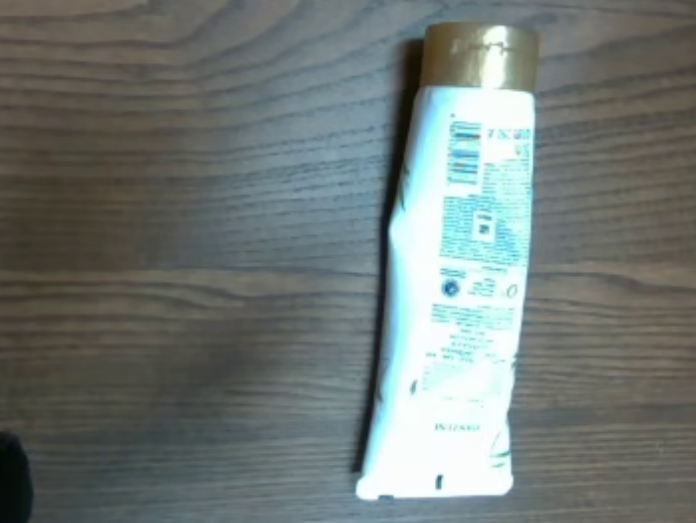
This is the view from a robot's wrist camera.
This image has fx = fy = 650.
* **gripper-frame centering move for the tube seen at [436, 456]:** right 3.6 cm, down 13.9 cm
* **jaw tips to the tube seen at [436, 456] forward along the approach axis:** 14.5 cm
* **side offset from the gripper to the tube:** right 3.6 cm
